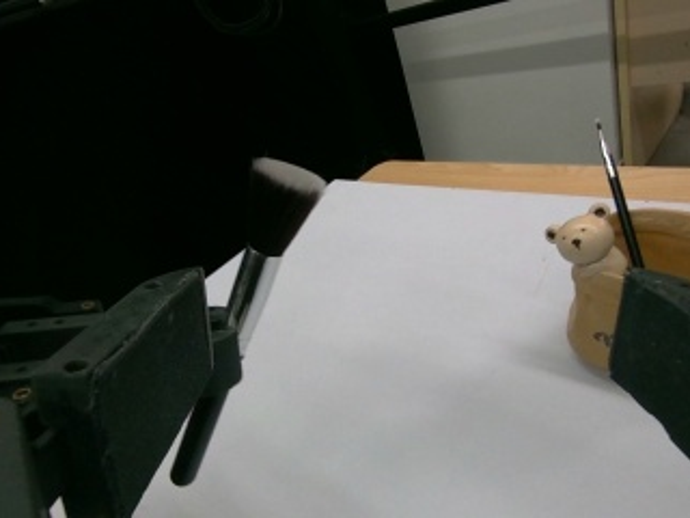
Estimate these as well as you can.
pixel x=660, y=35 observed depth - 1189 millimeters
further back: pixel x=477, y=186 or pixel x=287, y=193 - Pixel x=477, y=186
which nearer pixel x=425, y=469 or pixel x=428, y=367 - Pixel x=425, y=469
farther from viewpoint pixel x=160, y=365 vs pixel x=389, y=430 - Pixel x=389, y=430
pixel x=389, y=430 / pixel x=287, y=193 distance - 196 millimeters
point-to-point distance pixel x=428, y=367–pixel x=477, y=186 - 295 millimeters
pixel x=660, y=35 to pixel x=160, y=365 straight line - 1533 millimeters
